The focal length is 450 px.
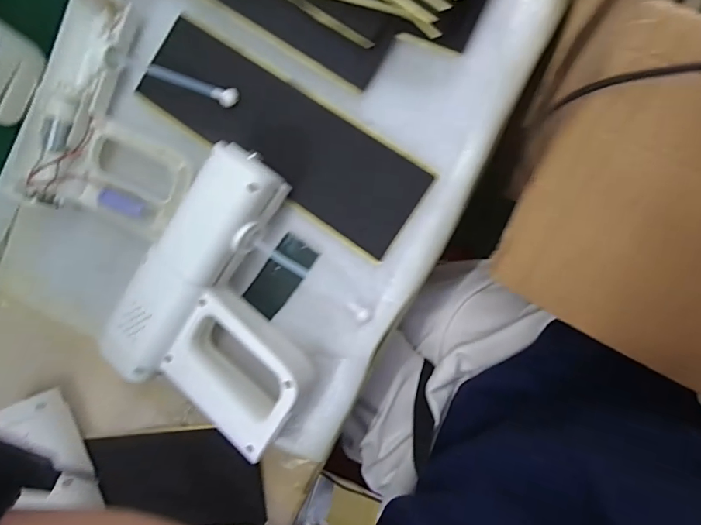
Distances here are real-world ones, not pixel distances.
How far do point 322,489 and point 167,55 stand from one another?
3.719 feet

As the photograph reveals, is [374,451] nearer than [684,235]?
No

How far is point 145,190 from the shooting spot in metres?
0.438

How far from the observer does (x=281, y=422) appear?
368 mm

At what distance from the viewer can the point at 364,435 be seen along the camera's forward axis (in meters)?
0.530

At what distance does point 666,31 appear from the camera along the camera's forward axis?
0.232 metres

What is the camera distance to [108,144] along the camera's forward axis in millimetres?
467

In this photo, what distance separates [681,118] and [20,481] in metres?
0.471

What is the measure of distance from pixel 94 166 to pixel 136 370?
21.5cm

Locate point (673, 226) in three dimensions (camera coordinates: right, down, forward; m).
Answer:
(0.210, -0.023, 0.285)

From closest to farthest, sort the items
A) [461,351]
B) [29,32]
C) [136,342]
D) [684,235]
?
[684,235], [136,342], [461,351], [29,32]

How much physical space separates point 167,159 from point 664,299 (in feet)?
1.430

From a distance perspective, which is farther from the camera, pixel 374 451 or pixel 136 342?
pixel 374 451

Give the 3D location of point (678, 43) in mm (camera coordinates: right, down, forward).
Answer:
(174, -116, 233)

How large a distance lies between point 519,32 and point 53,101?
43.6 centimetres

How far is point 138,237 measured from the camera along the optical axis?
44.8cm

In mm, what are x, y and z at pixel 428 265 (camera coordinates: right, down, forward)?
(71, 3, 409)

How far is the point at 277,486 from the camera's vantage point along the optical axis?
429 mm

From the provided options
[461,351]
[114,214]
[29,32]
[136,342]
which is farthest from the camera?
[29,32]

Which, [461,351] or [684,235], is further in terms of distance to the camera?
[461,351]

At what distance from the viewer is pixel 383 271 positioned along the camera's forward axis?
413 mm

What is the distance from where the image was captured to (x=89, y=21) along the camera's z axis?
463mm

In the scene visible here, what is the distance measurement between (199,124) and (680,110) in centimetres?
41.6
